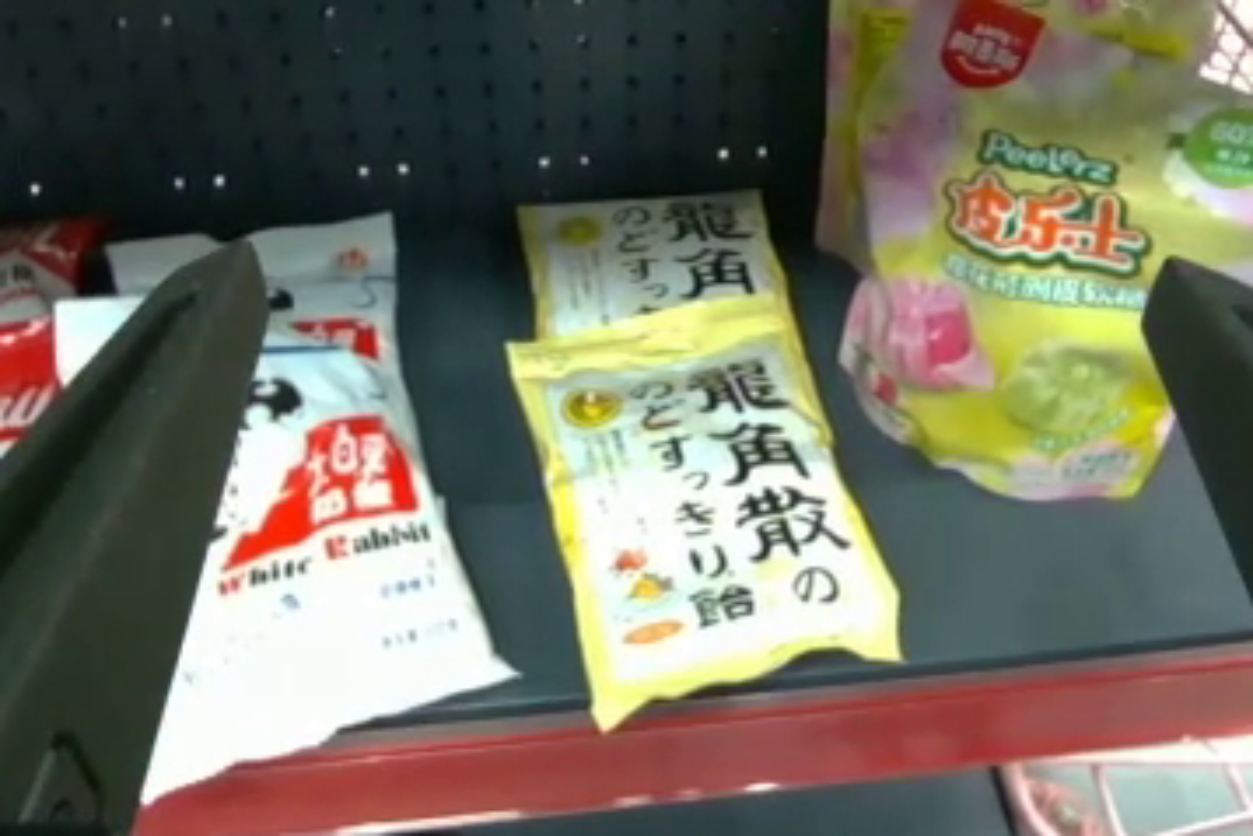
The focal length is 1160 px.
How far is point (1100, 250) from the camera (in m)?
0.430
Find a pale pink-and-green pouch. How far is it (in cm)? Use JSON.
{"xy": [1030, 183], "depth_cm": 43.0}
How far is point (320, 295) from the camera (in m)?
0.552
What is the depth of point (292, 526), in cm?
43.5
